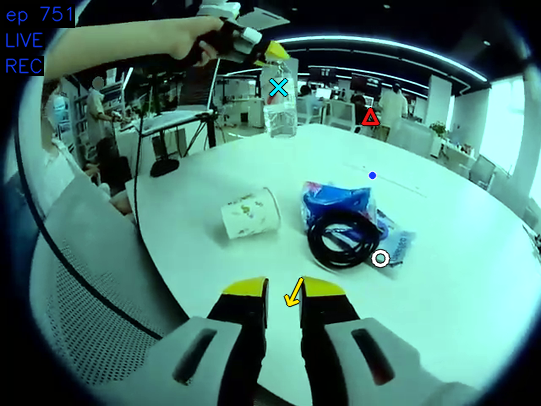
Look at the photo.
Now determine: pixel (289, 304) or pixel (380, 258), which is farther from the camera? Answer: Pixel (380, 258)
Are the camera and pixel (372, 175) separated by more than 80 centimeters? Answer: No
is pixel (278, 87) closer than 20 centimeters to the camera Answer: No
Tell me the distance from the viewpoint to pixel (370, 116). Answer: 263.0 centimeters
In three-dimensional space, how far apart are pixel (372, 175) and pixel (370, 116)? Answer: 286.8 centimeters
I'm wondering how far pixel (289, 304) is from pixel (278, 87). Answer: 32.6 centimeters
